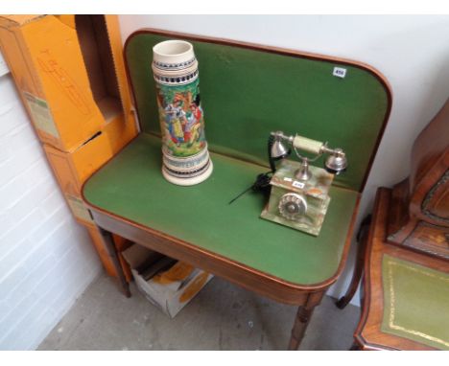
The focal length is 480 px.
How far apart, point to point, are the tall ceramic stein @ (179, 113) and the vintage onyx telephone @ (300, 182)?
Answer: approx 0.41 metres
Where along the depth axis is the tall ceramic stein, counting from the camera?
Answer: Maybe 1.42 metres.
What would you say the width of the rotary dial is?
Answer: It's about 0.08 metres across.
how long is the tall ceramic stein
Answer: I'd put the tall ceramic stein at 0.43 metres.
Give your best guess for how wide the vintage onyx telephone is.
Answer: Looks like 0.21 metres.
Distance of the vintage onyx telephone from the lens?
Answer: Looks like 1.38 metres.
